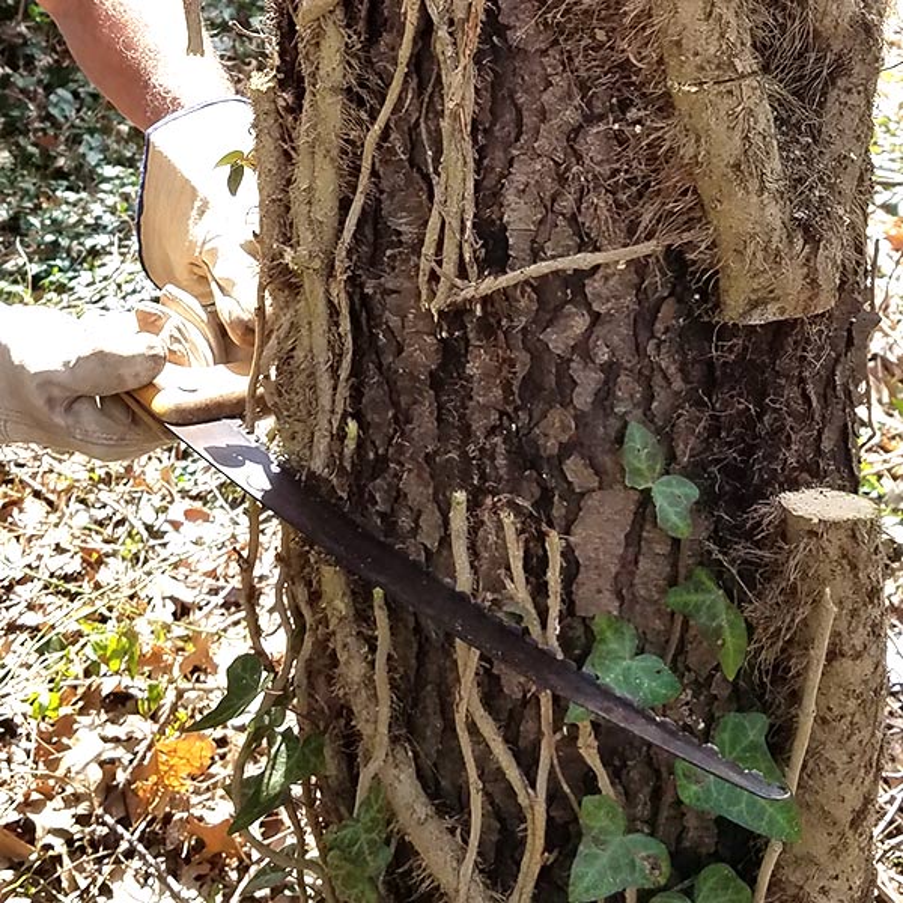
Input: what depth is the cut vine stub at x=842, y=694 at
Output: Close to 34.1 inches.
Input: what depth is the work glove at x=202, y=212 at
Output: Close to 45.5 inches.
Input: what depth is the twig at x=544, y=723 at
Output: Close to 33.7 inches.
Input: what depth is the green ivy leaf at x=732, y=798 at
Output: Close to 32.9 inches.
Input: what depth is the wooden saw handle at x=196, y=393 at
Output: Close to 37.0 inches.
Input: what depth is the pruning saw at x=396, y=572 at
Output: Close to 33.7 inches.
